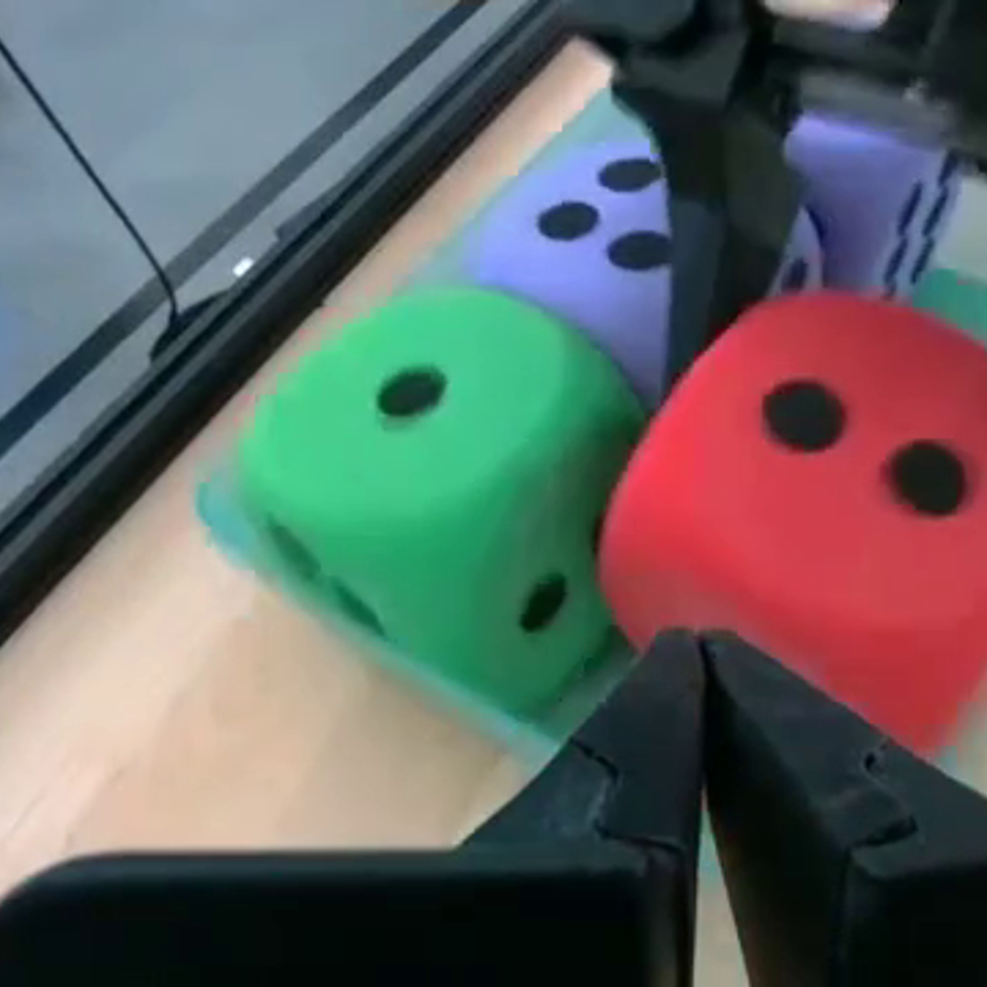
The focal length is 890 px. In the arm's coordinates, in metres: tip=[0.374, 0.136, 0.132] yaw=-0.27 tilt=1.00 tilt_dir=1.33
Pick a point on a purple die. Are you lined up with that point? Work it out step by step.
Purple die: pixel (629, 212)
Where the gripper would land, going straight down: (685, 912)
Error right in the image ≈ -0.008 m
Error up in the image ≈ 0.150 m
Image right, in the arm's axes = (cos(yaw), sin(yaw)) = (cos(-0.27), sin(-0.27)) = (0.964, -0.267)
Image up, in the arm's axes = (-sin(yaw), cos(yaw)) = (0.267, 0.964)
Move = error right × image right + error up × image up = -0.008 × (0.964, -0.267) + 0.150 × (0.267, 0.964) = (0.032, 0.147) m
New position = tip + move = (0.374, 0.136) + (0.032, 0.147) = (0.406, 0.283) m
Distance to move = √(0.032² + 0.147²) = 0.150 m
Lined up (within 0.02 m)? 0.150 ≥ 0.02, so no
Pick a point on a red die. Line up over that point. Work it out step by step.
Red die: pixel (843, 508)
Where the gripper would land, going straight down: (685, 912)
Error right in the image ≈ 0.028 m
Error up in the image ≈ 0.040 m
Image right, in the arm's axes = (cos(yaw), sin(yaw)) = (cos(-0.27), sin(-0.27)) = (0.964, -0.267)
Image up, in the arm's axes = (-sin(yaw), cos(yaw)) = (0.267, 0.964)
Move = error right × image right + error up × image up = 0.028 × (0.964, -0.267) + 0.040 × (0.267, 0.964) = (0.038, 0.031) m
New position = tip + move = (0.374, 0.136) + (0.038, 0.031) = (0.412, 0.167) m
Distance to move = √(0.038² + 0.031²) = 0.049 m
Lined up before moving (within 0.02 m)? 0.049 ≥ 0.02, so no
